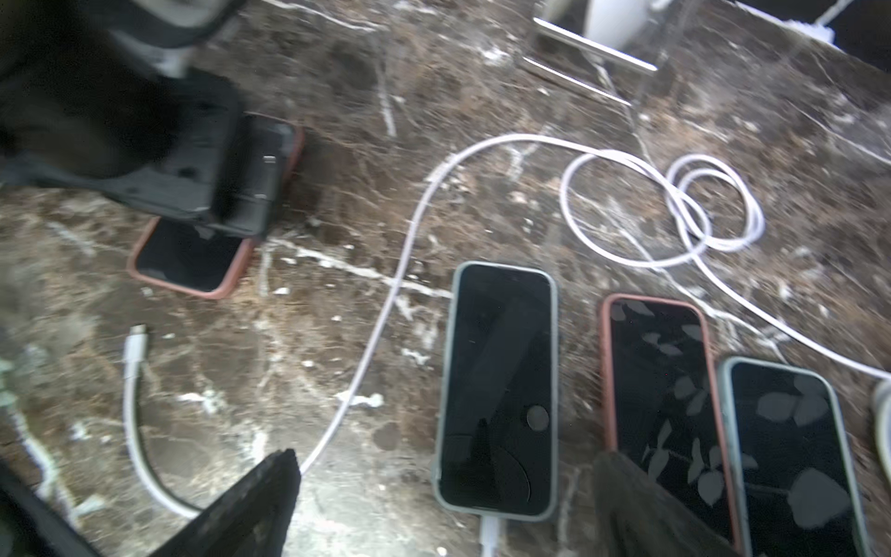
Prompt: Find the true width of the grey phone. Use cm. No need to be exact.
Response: 7 centimetres.

